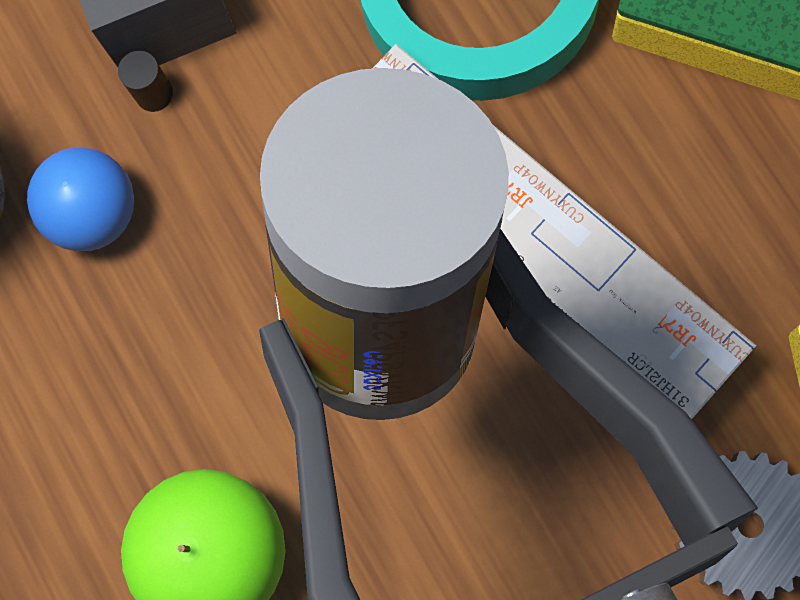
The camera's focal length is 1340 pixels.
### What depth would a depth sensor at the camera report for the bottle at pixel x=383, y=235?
approx. 0.313 m

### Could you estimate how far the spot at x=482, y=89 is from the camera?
approx. 0.559 m

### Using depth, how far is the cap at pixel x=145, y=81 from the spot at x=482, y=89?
approx. 0.140 m

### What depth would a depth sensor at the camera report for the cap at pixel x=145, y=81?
approx. 0.554 m

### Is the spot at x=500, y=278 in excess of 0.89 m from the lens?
no

